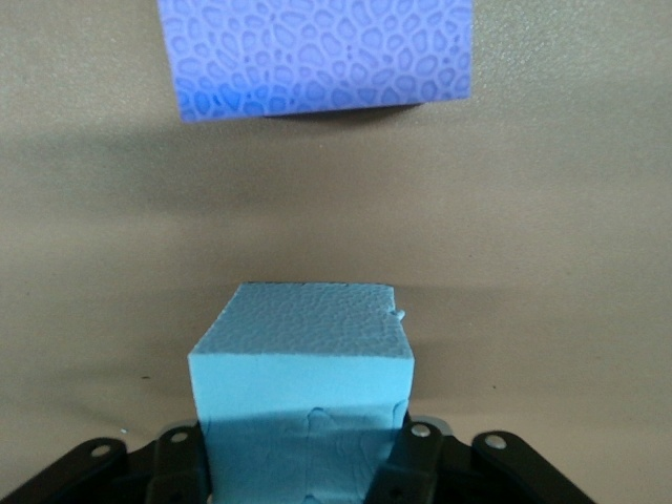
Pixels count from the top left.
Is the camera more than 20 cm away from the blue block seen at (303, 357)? No.
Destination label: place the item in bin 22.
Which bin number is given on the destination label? Bin 22
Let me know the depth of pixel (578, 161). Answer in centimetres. 13.9
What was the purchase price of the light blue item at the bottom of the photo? The photo cannot show its price
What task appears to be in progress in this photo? Moving a foam-like block with a gripper
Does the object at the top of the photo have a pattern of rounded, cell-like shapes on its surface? Yes, its surface shows a pattern of rounded, cell-like shapes.
